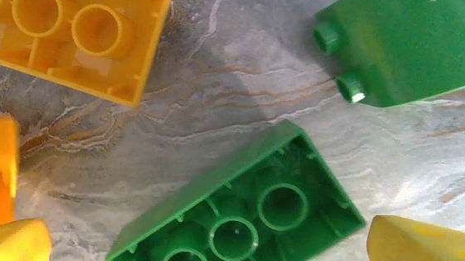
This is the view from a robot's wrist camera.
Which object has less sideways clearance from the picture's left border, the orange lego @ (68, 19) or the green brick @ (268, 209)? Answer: the orange lego
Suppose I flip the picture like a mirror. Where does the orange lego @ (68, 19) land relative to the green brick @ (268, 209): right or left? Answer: right
